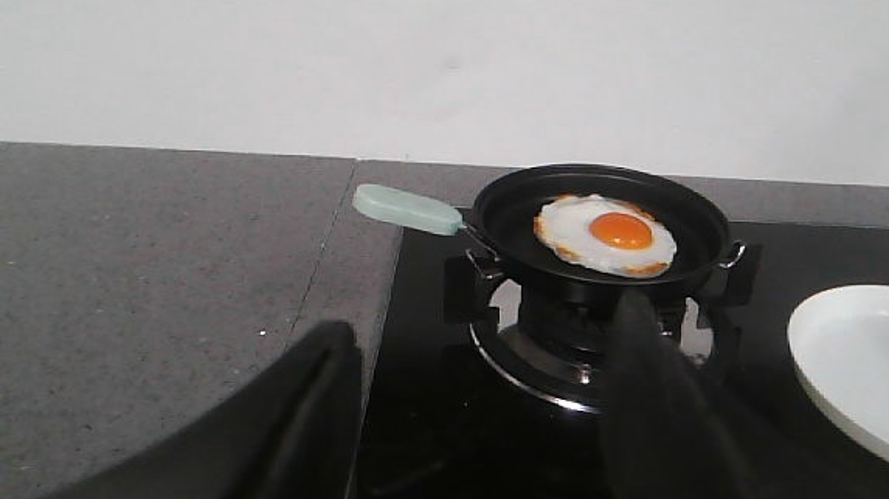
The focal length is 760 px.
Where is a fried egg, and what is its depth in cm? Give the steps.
Position in the image: (598, 233)
Endpoints: (536, 216), (674, 253)
Size in the image = sqrt((674 - 536)^2 + (253 - 216)^2) = 143 px
Real size: about 9.4 cm
Distance from the camera = focal length * real size / size in the image = 760 * 9.4 / 143 = 50.0 cm
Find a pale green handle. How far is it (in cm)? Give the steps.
Position in the image: (383, 205)
Endpoints: (355, 196), (463, 223)
Size in the image = sqrt((463 - 355)^2 + (223 - 196)^2) = 111 px
Real size: about 6.4 cm
Distance from the camera = focal length * real size / size in the image = 760 * 6.4 / 111 = 43.8 cm
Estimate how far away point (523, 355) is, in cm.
47.4
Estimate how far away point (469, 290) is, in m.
0.49
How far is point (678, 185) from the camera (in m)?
0.53
